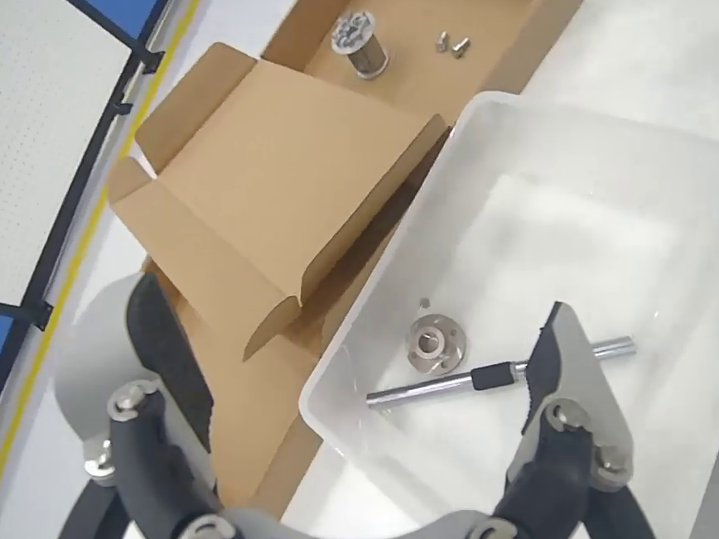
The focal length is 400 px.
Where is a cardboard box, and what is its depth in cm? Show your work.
Pixel: (272, 165)
Opposite edges: (171, 281), (328, 84)
Span in pixels = √((328 − 171)² + (281 − 84)²) = 252 px
Real span ≈ 25.5 cm
Distance from the camera = focal length × real span / span in pixels = 400 × 25.5 / 252 = 40.5 cm
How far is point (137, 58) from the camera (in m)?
1.834
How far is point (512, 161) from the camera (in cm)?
35.7
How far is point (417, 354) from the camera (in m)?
0.365
